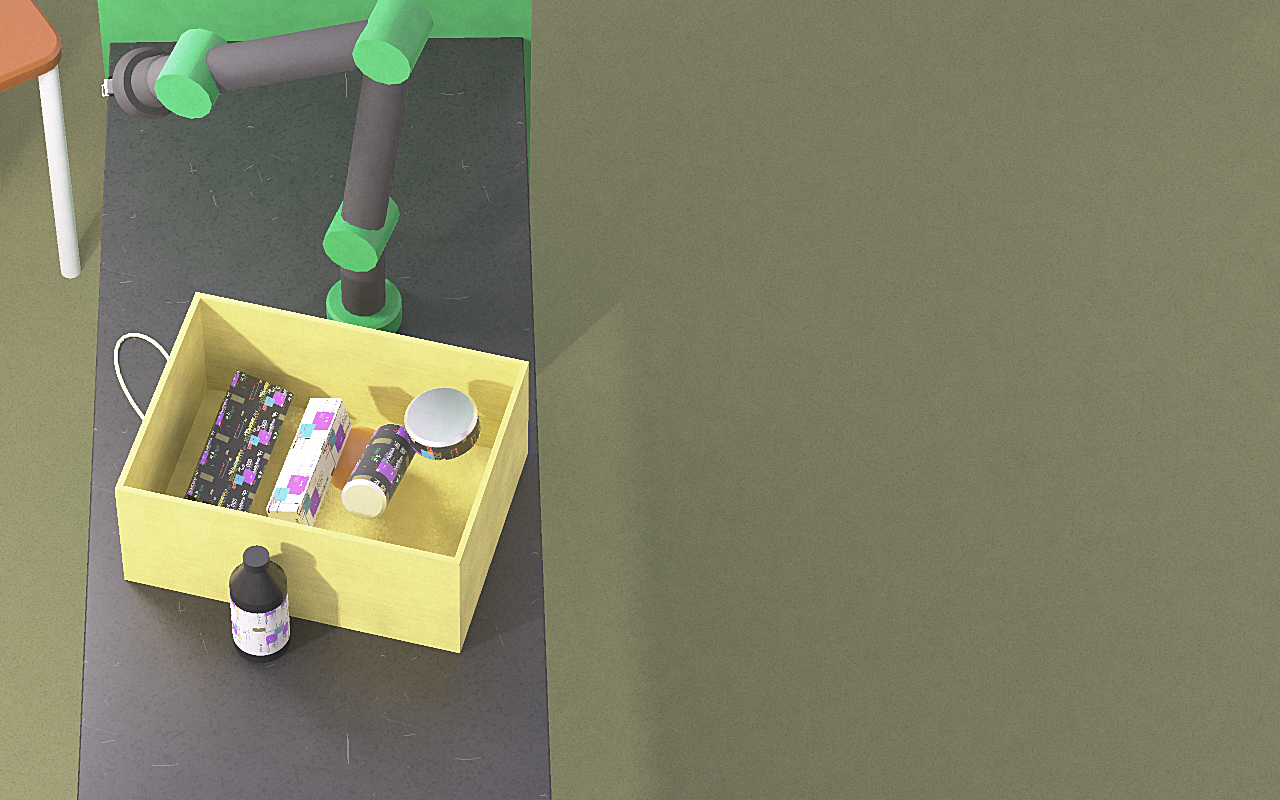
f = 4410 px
What is the distance between the camera and the box at column 239, row 443? roughly 5.10 meters
what is distance of the bottle at column 259, row 607 to the camera roughly 4.92 meters
Which one is more distant from the lens: pixel column 196, row 349 or pixel column 1112, row 186? pixel column 1112, row 186
